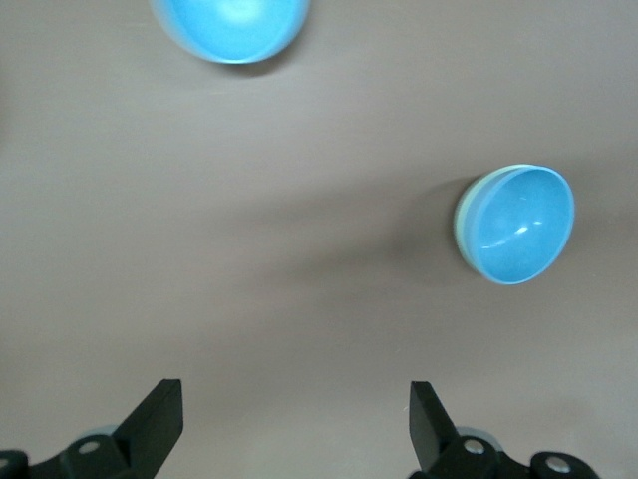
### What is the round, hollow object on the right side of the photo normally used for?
Holding food

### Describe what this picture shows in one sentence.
Two black gripper fingers reach in from the bottom of a view of a plain greyish surface, with blue bowls at the right and at the top edge.

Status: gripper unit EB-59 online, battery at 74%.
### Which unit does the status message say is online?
EB-59

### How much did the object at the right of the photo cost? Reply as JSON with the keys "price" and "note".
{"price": null, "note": "The price can't be told from the photo."}

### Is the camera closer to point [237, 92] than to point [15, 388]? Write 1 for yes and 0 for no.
1

